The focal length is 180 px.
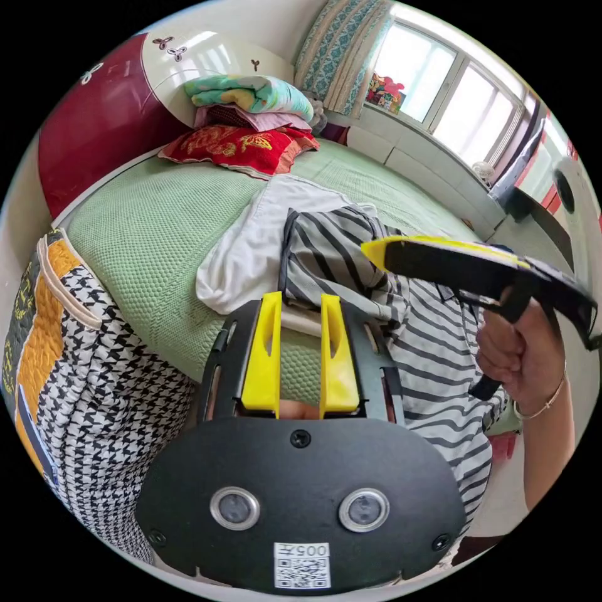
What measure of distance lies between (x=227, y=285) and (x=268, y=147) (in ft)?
1.865

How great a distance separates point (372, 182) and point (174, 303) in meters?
0.999

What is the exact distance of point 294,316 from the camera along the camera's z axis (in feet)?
0.831

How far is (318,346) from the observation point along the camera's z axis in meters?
0.257

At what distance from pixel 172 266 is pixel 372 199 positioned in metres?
0.689

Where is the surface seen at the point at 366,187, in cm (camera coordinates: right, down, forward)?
(29.1, -53.8, 67.5)

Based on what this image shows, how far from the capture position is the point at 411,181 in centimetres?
127.7

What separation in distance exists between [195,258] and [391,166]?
1948 mm

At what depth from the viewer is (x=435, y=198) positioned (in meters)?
1.330

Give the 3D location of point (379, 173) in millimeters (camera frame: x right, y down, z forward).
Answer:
(543, -929, 977)

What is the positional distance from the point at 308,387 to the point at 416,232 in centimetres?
62.7

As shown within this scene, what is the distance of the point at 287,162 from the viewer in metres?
0.531

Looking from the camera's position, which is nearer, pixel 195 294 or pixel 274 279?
pixel 195 294

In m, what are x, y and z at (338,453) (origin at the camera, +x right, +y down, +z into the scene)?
(0.011, 0.047, 0.043)

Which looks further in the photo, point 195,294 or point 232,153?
point 232,153

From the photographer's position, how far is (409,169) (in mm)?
1244

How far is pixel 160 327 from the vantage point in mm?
208

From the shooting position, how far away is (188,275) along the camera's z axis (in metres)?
0.238

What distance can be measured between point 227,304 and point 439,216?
147.7cm

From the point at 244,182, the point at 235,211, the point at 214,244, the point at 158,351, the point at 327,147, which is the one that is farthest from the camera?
the point at 327,147

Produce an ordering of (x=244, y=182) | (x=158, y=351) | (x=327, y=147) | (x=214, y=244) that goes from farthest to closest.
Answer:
(x=327, y=147)
(x=244, y=182)
(x=214, y=244)
(x=158, y=351)

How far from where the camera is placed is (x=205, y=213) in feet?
1.026
